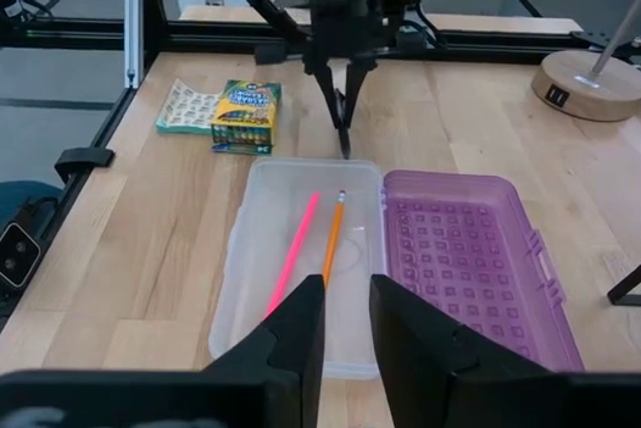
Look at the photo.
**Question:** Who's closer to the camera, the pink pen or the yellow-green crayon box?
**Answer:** The pink pen.

